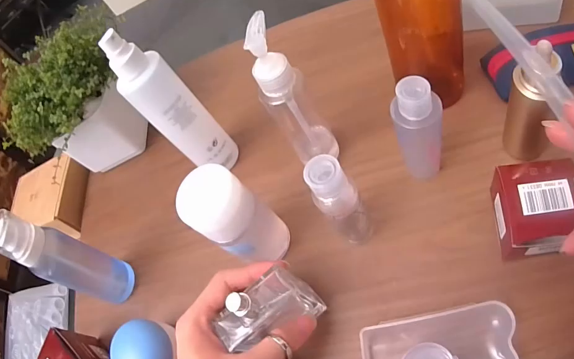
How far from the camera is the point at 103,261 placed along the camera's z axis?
33.8 cm

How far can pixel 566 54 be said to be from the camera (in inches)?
10.66

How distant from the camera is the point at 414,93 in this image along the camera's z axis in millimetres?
232

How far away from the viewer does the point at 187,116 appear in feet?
1.042

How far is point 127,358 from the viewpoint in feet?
0.900

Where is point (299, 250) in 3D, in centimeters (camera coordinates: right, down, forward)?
(1.0, 6.0, 31.9)

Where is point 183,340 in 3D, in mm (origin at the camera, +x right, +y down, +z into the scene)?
(-73, 110, 241)

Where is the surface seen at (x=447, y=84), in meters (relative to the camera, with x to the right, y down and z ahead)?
(0.144, -0.088, 0.318)

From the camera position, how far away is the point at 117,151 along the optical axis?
45.2 cm

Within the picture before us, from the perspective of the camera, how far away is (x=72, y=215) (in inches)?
17.25

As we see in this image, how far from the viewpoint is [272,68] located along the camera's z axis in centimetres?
25.2

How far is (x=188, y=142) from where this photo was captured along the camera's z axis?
0.334 m
